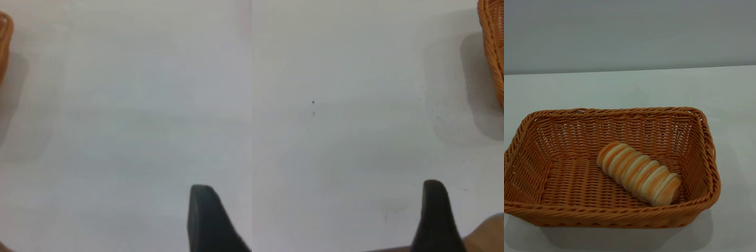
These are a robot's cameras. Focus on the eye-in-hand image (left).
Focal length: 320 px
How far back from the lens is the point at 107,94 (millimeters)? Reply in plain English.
The point at 107,94 lies at roughly 517 millimeters from the camera.

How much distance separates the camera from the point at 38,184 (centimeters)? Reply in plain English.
Relative to the camera, the point at 38,184 sits at a depth of 43 centimeters.

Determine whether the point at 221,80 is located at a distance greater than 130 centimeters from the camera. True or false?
False

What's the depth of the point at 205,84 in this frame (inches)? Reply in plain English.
The distance from the camera to the point at 205,84 is 21 inches.

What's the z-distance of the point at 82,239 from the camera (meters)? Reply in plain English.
Looking through the camera, the point at 82,239 is about 0.40 meters away.

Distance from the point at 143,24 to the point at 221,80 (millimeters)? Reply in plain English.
The vector from the point at 221,80 to the point at 143,24 has a length of 182 millimeters.

